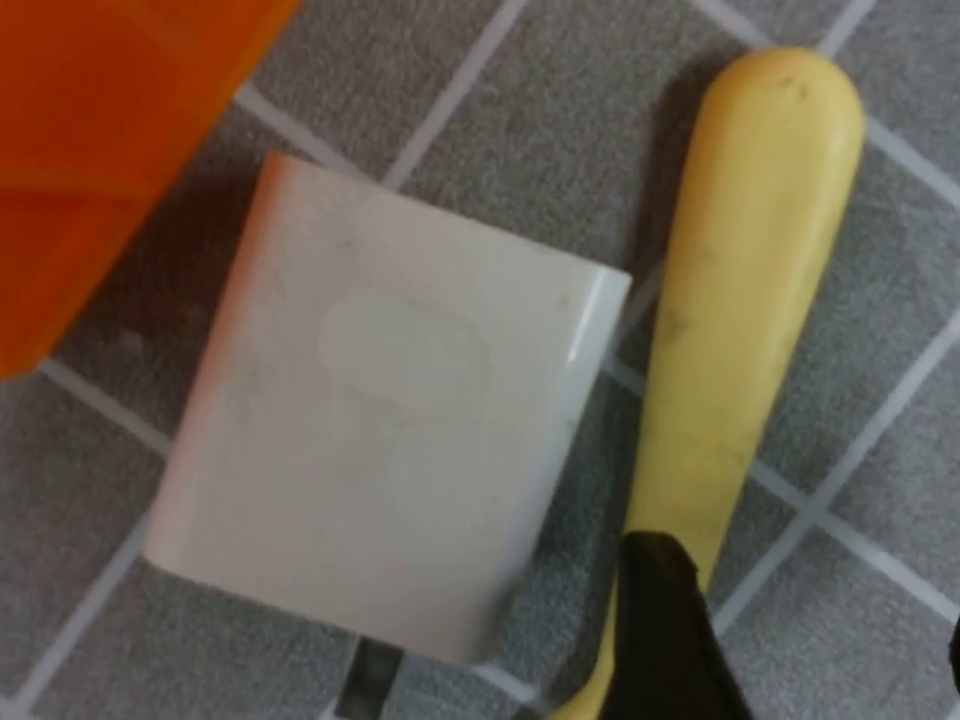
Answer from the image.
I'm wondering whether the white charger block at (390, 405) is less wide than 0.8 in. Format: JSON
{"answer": false}

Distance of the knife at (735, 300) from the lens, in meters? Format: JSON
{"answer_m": 0.121}

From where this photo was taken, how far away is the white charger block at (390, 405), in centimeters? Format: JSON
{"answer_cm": 10.4}

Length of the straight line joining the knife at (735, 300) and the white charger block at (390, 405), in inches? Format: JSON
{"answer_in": 1.9}

